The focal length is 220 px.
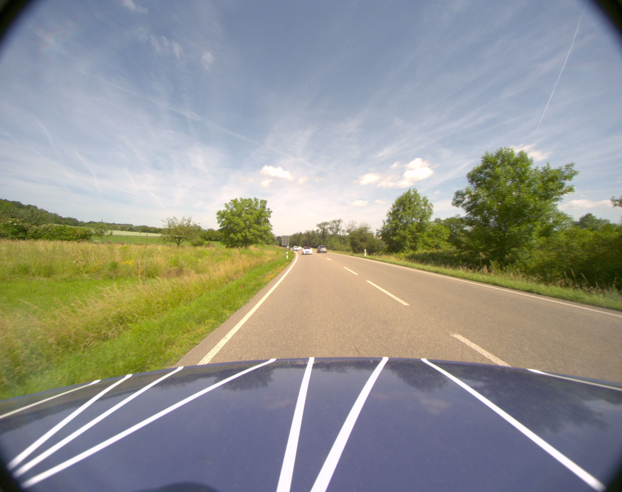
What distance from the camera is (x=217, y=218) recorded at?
3619 centimetres

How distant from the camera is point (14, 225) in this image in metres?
31.1

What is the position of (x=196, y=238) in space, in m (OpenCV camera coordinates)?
(-19.03, -1.65, 35.96)

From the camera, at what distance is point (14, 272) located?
10797 mm

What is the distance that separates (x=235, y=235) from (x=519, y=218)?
33136mm

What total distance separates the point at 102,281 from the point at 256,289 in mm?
9138

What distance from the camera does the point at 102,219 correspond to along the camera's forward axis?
102 ft

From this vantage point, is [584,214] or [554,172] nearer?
[554,172]

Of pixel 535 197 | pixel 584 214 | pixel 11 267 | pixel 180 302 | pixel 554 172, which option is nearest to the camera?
pixel 180 302

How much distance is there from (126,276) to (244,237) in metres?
26.9

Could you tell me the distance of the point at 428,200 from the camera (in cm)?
3359

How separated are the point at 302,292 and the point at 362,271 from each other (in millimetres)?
6660

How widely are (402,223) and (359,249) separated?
8.85 m

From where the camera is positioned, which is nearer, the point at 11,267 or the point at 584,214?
the point at 11,267

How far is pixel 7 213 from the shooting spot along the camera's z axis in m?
33.4

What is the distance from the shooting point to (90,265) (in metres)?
12.4

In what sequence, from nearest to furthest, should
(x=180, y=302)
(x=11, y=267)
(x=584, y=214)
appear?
(x=180, y=302), (x=11, y=267), (x=584, y=214)

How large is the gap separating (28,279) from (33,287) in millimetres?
1913

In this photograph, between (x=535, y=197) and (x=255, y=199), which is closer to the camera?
(x=535, y=197)

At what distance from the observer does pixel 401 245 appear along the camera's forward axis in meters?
36.8

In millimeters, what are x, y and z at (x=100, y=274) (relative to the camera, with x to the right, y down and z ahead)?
(-11359, 1421, 11704)

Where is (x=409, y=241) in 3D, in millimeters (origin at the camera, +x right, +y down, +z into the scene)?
(15734, -1088, 35234)

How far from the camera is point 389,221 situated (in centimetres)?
3765
